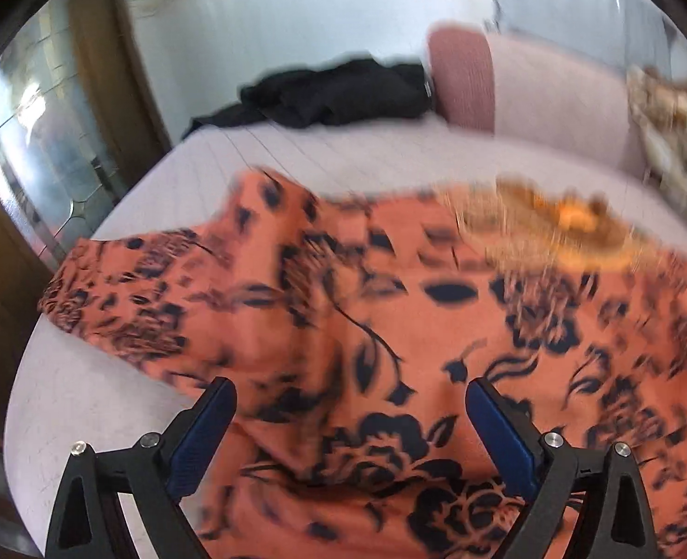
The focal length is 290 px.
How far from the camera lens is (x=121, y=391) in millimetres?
141

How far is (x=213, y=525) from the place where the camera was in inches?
3.35

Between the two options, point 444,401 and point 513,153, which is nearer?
point 444,401

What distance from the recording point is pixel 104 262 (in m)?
0.269

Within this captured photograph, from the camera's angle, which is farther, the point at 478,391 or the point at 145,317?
the point at 145,317

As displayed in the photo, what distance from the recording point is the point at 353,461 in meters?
0.110

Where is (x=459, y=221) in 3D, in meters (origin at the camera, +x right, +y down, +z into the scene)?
(0.096, -0.049, 0.221)

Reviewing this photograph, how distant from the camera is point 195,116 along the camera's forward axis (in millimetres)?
885

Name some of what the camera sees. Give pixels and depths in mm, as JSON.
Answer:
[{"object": "crumpled black garment", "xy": [336, 96], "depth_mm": 397}, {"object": "bed", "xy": [330, 161], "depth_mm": 328}, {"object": "orange garment", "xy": [396, 315], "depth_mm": 164}]

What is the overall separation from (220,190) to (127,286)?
164 millimetres

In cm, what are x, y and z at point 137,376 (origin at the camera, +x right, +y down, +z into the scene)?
(-14.2, 6.3, 14.9)

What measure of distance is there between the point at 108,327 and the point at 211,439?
7.58 inches

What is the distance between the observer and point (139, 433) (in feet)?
0.394

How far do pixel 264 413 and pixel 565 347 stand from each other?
0.578 ft

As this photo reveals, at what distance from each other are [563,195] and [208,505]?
40.9cm

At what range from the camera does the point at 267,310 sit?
0.531 feet

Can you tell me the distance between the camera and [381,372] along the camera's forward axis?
0.459 feet

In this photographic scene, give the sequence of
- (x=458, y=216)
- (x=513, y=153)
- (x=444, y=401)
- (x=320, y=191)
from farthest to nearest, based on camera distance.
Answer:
(x=513, y=153) > (x=320, y=191) > (x=458, y=216) > (x=444, y=401)
